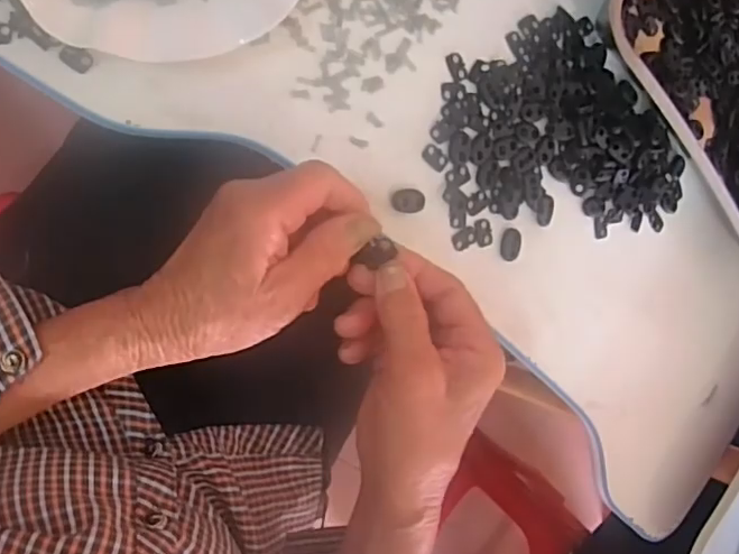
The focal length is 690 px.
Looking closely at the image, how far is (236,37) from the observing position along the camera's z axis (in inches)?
14.15

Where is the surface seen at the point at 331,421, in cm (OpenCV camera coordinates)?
(-2.5, 10.0, 47.5)

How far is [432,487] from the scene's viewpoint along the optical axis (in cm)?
34.8

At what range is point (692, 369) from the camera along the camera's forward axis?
618 millimetres

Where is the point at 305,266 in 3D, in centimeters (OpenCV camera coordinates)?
(-3.1, -0.5, 33.5)

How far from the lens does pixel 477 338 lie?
1.169 ft

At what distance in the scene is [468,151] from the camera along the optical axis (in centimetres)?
45.6

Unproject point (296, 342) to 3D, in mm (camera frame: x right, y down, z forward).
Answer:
(-50, 45, 470)

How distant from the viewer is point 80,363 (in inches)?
12.11

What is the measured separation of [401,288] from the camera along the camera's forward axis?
35.7 cm

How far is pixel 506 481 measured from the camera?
120.7 centimetres

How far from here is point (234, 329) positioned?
32.1cm
